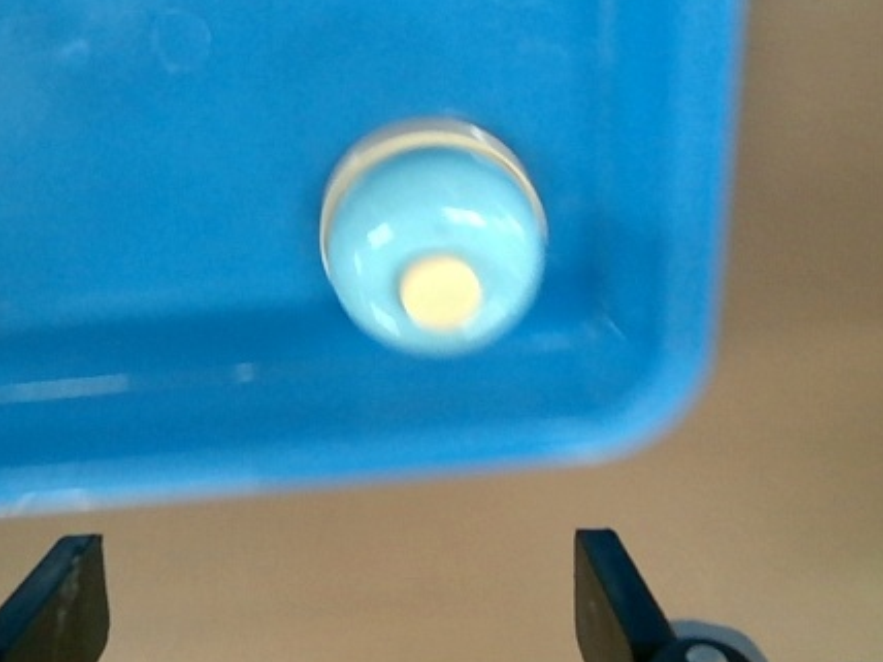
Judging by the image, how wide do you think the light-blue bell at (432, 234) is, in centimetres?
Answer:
6.1 centimetres wide.
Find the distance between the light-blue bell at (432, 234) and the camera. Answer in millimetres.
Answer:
Roughly 200 millimetres.
